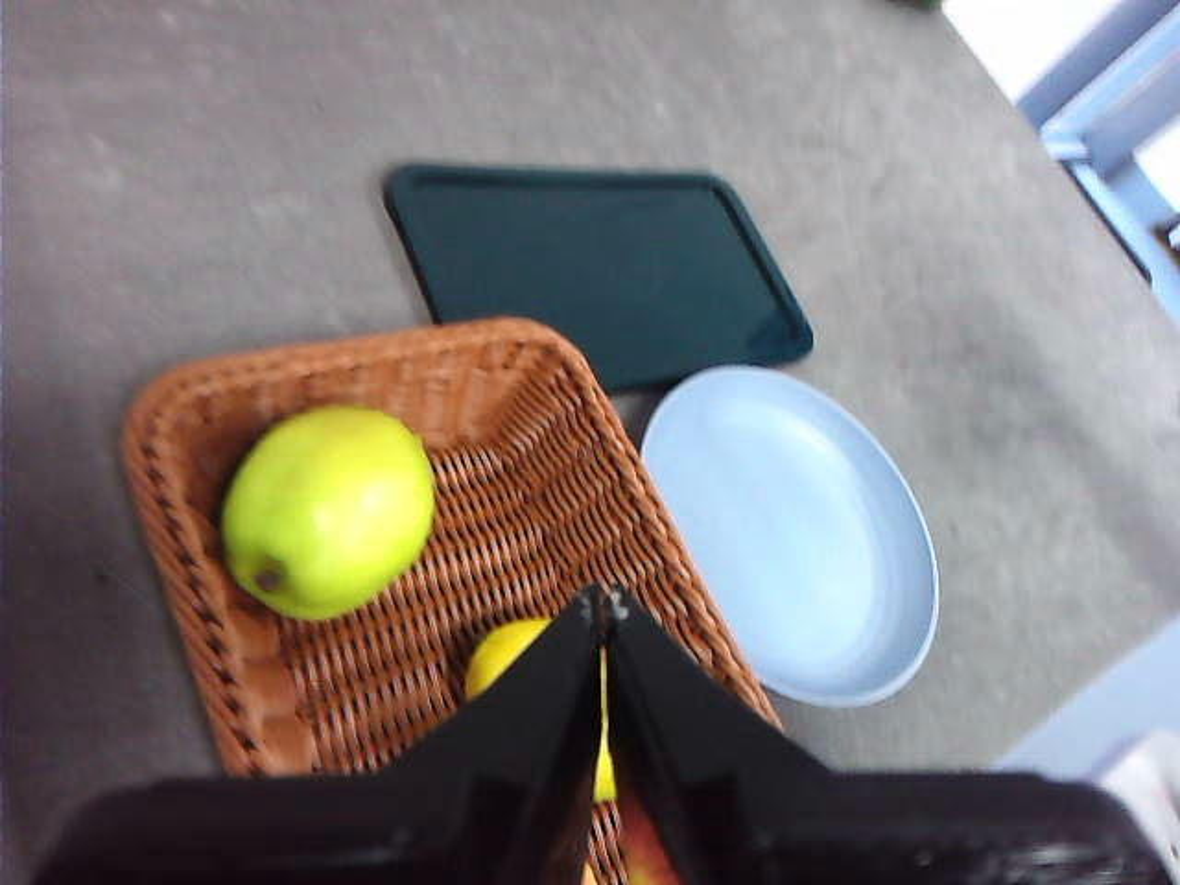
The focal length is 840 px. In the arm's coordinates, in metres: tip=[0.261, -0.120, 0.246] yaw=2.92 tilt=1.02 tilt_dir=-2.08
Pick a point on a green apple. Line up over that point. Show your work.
Green apple: at (329, 502)
Where the gripper would land: (335, 847)
Offset right in the image ≈ -0.034 m
Offset up in the image ≈ 0.094 m
Image right, in the arm's axes = (cos(yaw), sin(yaw)) = (cos(2.92), sin(2.92)) = (-0.976, 0.220)
Image up, in the arm's axes = (-sin(yaw), cos(yaw)) = (-0.220, -0.976)
Move = offset right × image right + offset up × image up = -0.034 × (-0.976, 0.220) + 0.094 × (-0.220, -0.976) = (0.013, -0.099) m
Target = tip + move = (0.261, -0.120) + (0.013, -0.099) = (0.274, -0.219) m
Distance to move = √(0.013² + (-0.099)²) = 0.100 m
Lined up before moving (within 0.02 m)? 0.100 ≥ 0.02, so no
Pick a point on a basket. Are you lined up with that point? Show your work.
Basket: at (550, 507)
Where the gripper would land: (335, 847)
Offset right in the image ≈ 0.071 m
Offset up in the image ≈ 0.150 m
Image right, in the arm's axes = (cos(yaw), sin(yaw)) = (cos(2.92), sin(2.92)) = (-0.976, 0.220)
Image up, in the arm's axes = (-sin(yaw), cos(yaw)) = (-0.220, -0.976)
Move = offset right × image right + offset up × image up = 0.071 × (-0.976, 0.220) + 0.150 × (-0.220, -0.976) = (-0.102, -0.131) m
Target = tip + move = (0.261, -0.120) + (-0.102, -0.131) = (0.159, -0.251) m
Distance to move = √((-0.102)² + (-0.131)²) = 0.166 m
Lined up (within 0.02 m)? 0.166 ≥ 0.02, so no
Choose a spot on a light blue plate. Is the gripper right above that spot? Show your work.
Light blue plate: at (801, 524)
Where the gripper would land: (335, 847)
Offset right in the image ≈ 0.240 m
Offset up in the image ≈ 0.191 m
Image right, in the arm's axes = (cos(yaw), sin(yaw)) = (cos(2.92), sin(2.92)) = (-0.976, 0.220)
Image up, in the arm's axes = (-sin(yaw), cos(yaw)) = (-0.220, -0.976)
Move = offset right × image right + offset up × image up = 0.240 × (-0.976, 0.220) + 0.191 × (-0.220, -0.976) = (-0.276, -0.134) m
Target = tip + move = (0.261, -0.120) + (-0.276, -0.134) = (-0.015, -0.254) m
Distance to move = √((-0.276)² + (-0.134)²) = 0.307 m
Lined up (within 0.02 m)? 0.307 ≥ 0.02, so no
